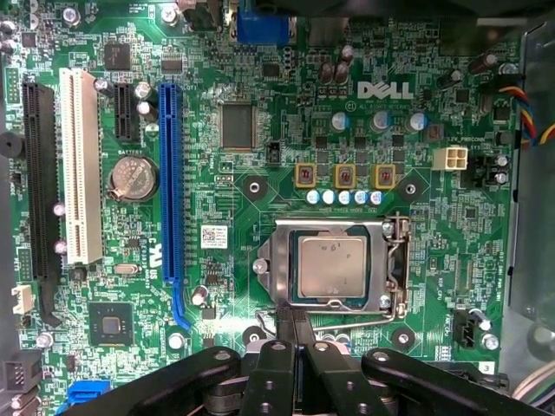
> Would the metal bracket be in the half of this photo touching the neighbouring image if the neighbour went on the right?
Yes
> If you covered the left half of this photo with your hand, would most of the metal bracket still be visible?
Yes
